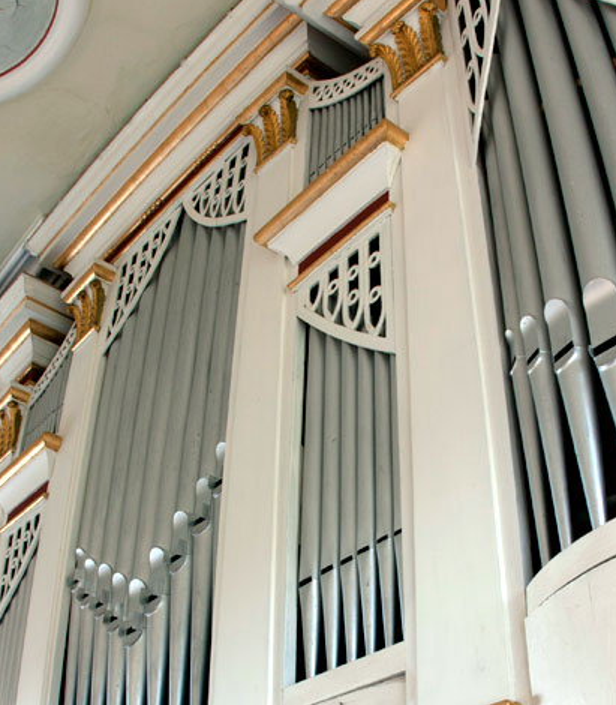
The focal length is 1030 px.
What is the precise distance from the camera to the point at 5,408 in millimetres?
6282

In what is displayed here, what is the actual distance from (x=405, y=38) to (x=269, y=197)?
0.91 metres

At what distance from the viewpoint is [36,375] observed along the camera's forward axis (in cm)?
629

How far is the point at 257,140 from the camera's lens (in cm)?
472

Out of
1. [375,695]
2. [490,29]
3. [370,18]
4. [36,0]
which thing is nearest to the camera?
[375,695]

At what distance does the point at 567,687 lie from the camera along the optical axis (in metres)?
2.17

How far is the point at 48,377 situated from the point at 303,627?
332 centimetres

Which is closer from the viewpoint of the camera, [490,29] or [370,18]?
[490,29]

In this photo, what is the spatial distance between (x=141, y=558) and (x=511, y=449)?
1.88m

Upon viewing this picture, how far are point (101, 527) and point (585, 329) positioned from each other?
2.61 m

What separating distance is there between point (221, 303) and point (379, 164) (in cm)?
110

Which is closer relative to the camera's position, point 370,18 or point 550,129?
point 550,129

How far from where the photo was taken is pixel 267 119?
470 cm

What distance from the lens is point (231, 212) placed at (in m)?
4.74

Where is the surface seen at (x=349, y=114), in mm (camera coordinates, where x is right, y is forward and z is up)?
(178, 4355, 1010)

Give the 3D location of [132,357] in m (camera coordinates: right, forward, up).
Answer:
(-0.83, 4.95, -0.02)

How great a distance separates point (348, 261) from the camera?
3.78m

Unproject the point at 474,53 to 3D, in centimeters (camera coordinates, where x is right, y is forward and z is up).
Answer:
(58, 357, 105)

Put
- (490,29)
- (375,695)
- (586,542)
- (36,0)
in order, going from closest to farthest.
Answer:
1. (586,542)
2. (375,695)
3. (490,29)
4. (36,0)

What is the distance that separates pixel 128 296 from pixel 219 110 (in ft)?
3.45

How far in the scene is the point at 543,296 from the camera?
9.03 ft

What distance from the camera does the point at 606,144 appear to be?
278 centimetres

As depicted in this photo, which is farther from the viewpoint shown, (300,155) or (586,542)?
(300,155)
